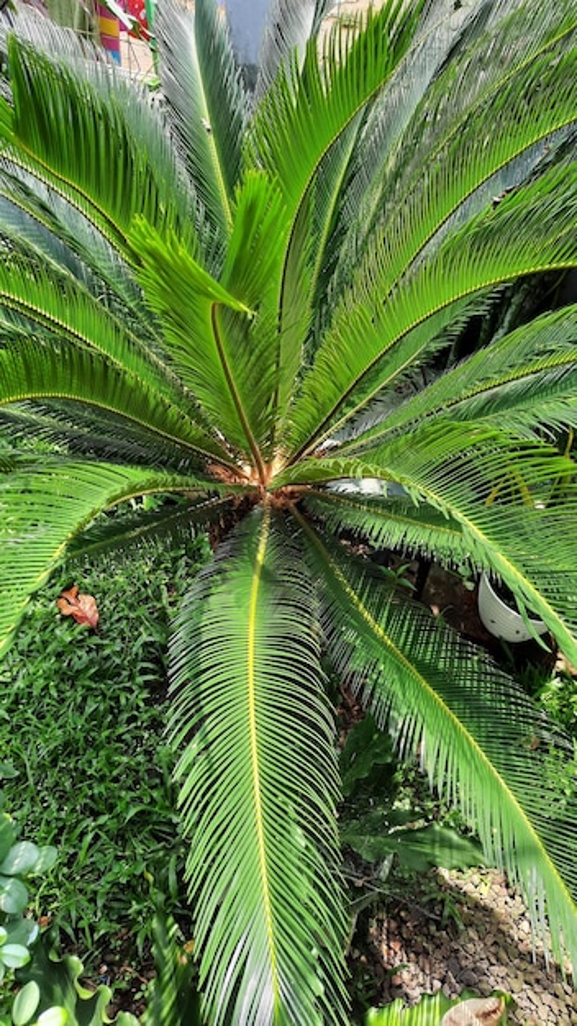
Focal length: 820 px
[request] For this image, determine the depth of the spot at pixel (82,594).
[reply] 1859 millimetres
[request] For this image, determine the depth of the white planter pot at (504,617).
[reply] 1753 millimetres
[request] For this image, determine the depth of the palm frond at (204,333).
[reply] 1186 millimetres
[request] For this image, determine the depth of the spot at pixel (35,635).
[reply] 1747 millimetres
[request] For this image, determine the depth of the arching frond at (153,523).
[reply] 1487 millimetres
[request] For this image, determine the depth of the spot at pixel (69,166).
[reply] 1235 millimetres
